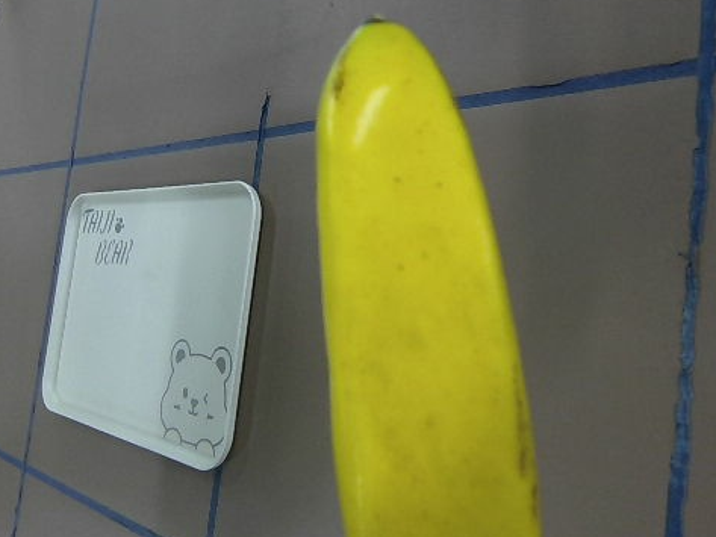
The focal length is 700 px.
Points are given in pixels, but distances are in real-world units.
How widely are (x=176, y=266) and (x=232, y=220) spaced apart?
101mm

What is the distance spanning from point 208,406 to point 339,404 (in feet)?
1.87

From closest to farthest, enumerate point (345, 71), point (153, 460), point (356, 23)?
point (345, 71) → point (356, 23) → point (153, 460)

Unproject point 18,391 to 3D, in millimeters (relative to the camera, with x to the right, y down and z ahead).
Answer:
(-454, 164, 959)

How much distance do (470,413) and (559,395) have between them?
0.33 m

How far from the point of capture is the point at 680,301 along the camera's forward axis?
1.258 feet

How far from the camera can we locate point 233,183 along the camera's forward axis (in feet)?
2.19

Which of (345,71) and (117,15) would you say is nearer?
(345,71)

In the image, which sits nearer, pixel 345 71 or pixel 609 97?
pixel 345 71

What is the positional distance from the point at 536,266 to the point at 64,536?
2.172 ft

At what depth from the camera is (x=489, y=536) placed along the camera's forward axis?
0.11 metres

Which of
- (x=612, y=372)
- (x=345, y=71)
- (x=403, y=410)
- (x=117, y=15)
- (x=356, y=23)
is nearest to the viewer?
(x=403, y=410)

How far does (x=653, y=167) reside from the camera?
40.3 cm

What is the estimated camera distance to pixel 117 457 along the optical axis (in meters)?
0.77

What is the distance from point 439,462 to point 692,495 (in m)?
0.32

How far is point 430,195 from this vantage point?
0.12 metres

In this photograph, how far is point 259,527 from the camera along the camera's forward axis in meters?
0.60

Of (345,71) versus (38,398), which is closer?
(345,71)

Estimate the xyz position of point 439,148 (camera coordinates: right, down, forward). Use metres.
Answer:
(0.015, -0.022, 0.128)

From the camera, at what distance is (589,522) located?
40.4 cm

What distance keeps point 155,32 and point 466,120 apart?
1.622 ft

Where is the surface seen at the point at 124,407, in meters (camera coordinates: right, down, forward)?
(-0.250, 0.149, 0.764)

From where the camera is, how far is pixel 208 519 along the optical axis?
0.65 m
